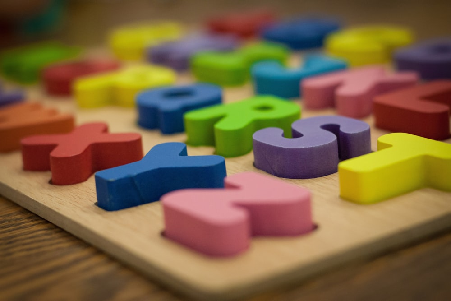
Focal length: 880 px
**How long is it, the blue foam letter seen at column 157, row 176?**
The estimate for the length of the blue foam letter seen at column 157, row 176 is 3.8 cm.

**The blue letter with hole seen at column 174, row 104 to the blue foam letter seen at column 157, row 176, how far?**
The real-world distance between the blue letter with hole seen at column 174, row 104 and the blue foam letter seen at column 157, row 176 is approximately 6.8 cm.

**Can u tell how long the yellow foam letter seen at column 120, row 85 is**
End to end, the yellow foam letter seen at column 120, row 85 spans about 4.2 cm.

